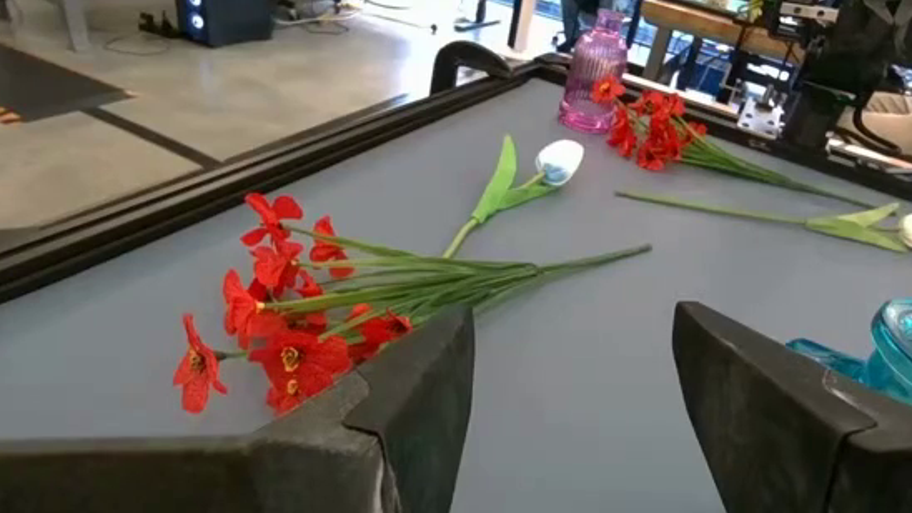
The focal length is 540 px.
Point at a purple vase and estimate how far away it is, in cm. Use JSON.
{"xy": [598, 62], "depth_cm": 58.8}
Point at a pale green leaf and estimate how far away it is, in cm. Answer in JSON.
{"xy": [503, 179], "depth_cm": 43.5}
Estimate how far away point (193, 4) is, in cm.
314.3
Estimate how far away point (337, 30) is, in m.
4.03
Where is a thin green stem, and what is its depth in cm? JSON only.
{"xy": [669, 202], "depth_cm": 49.6}
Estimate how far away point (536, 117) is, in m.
0.63
